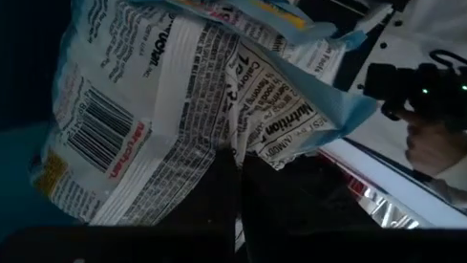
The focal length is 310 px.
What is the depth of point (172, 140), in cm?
11.6
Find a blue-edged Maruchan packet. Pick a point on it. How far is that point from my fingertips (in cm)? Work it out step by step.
Where the fingertips would meet: at (238, 165), depth ~ 11.0 cm
Blue-edged Maruchan packet: at (190, 79), depth ~ 10.9 cm
Ahead = object depth - fingertip depth = 10.9 - 11.0 = -0.1 cm
Right of the fingertips ~ -1.7 cm
Down from the fingertips ~ -3.0 cm
Total distance = sqrt(ahead**2 + right**2 + down**2) = sqrt((-0.1)**2 + (-1.7)**2 + (-3.0)**2) = 3.4 cm
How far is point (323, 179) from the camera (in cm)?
44.4
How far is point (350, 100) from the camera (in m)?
0.104
